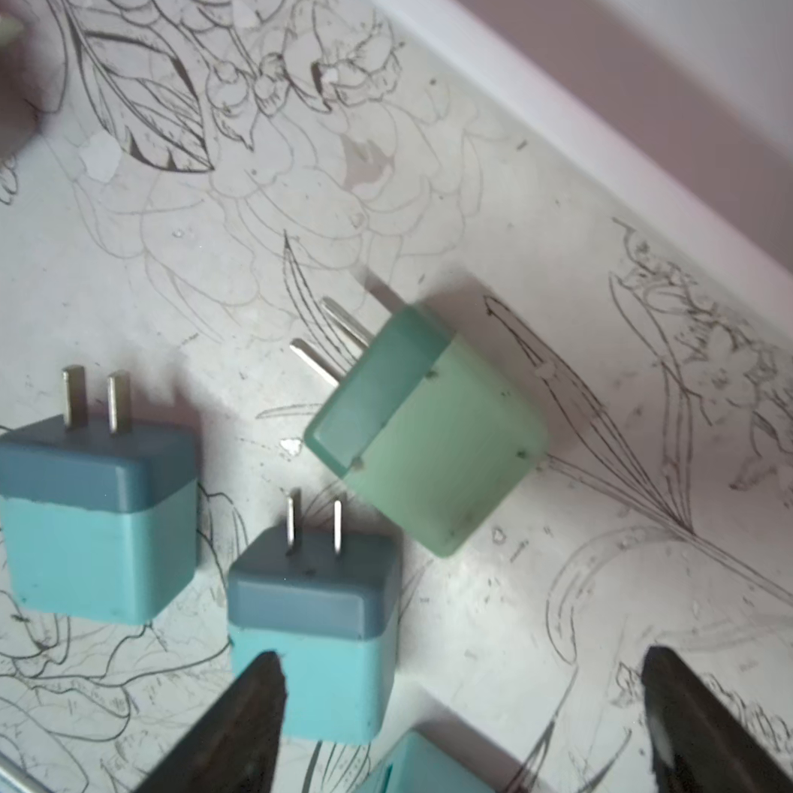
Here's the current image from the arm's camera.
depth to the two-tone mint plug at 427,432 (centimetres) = 11
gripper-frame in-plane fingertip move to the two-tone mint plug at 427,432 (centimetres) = 1 to the left; 3 up
